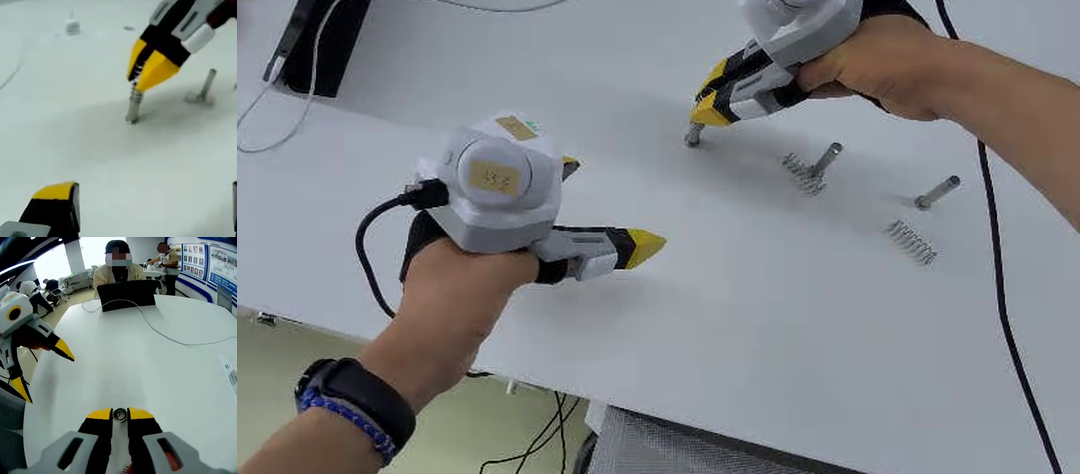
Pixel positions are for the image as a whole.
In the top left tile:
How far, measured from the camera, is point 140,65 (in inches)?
7.89

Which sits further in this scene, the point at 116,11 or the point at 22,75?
the point at 116,11

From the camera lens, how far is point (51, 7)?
621 mm

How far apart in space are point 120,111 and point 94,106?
38 mm

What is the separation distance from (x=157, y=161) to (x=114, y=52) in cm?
26.0

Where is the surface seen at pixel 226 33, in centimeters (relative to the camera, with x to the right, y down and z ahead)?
(44.0, -35.1, 62.3)

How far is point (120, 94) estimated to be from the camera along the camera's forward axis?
28.4 cm

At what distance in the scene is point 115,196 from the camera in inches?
6.96

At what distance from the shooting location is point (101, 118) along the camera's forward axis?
9.71 inches

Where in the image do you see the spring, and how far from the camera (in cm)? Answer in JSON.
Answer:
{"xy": [135, 94], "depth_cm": 21.2}

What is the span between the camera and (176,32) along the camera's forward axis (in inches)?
6.21

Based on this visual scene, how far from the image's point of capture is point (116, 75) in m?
0.318

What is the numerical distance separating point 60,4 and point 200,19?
0.727 m

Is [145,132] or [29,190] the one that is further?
[145,132]

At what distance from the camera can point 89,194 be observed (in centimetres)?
17.6

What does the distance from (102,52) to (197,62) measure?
0.218m

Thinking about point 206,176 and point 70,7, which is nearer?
point 206,176

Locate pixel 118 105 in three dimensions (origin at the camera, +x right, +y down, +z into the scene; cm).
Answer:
(0.1, -1.8, 26.7)
